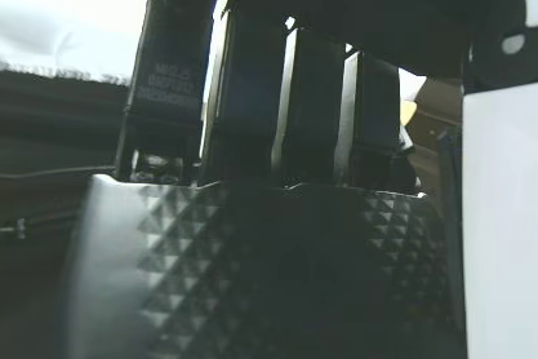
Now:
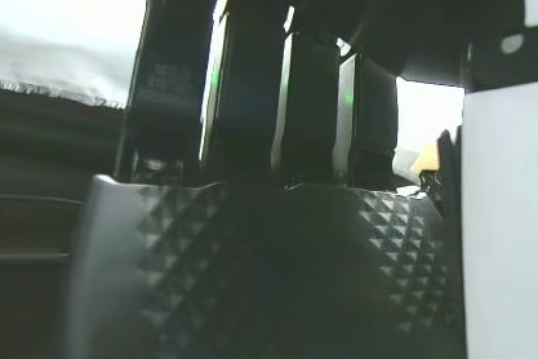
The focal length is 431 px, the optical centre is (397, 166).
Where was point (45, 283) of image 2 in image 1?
out of view
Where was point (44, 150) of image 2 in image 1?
out of view
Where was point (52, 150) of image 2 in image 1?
out of view
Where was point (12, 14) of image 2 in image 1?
out of view
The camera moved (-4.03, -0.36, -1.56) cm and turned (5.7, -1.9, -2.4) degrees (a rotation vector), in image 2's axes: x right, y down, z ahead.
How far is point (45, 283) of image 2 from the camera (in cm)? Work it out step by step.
Match in image 1: out of view, so can't triangulate
Depth by eye ≈ 44.7 cm
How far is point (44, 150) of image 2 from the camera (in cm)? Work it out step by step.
Match in image 1: out of view, so can't triangulate
Depth by eye ≈ 58.8 cm
